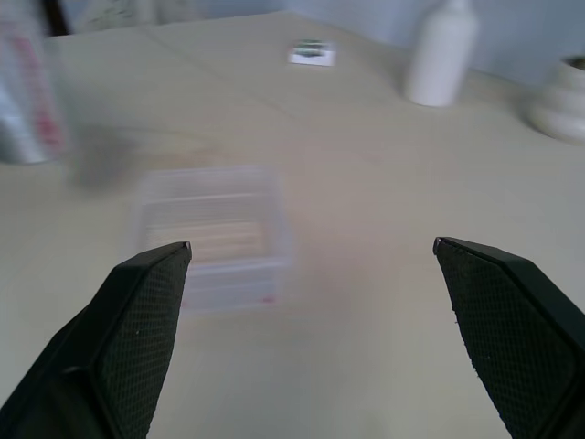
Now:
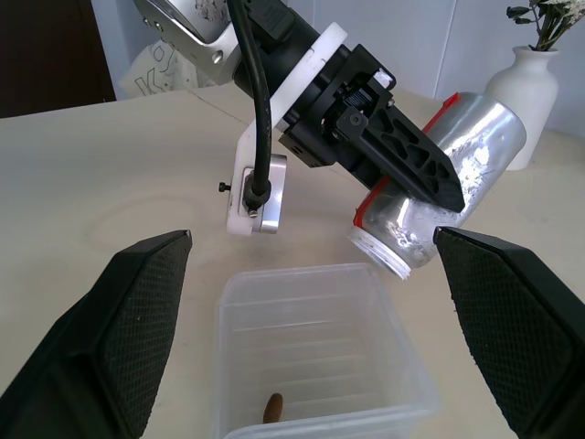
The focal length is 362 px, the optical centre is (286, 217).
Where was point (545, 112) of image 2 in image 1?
[466, 51]
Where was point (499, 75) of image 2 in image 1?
[428, 13]
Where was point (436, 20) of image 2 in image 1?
out of view
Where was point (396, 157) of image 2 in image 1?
moved
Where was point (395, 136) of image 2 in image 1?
moved
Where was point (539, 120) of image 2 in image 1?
[461, 58]
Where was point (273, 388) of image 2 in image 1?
hidden
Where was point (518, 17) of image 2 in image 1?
out of view
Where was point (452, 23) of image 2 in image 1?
out of view
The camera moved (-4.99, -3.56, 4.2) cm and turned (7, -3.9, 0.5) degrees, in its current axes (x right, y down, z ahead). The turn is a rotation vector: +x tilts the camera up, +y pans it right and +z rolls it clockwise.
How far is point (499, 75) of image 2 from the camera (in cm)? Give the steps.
Match in image 1: (428, 13)
Lens distortion: small
With the camera's turn undone = (428, 13) rotated by (-7, 3.9, -0.5) degrees = (446, 62)
Disparity in x = 446 - 499 = -53 px
Pixels from centre = 446 - 286 = 160 px
Depth = (focal length · move right - pixels from centre · move ahead) / disparity = (362 · (-4.99) - 160 · 4.2) / (-53) = (-1806.38 - 672) / (-53) = -2478.38 / (-53) = 46.8 cm
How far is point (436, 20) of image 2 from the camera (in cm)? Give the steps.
Match in image 1: out of view, so can't triangulate
Estimated depth ≈ 71.1 cm
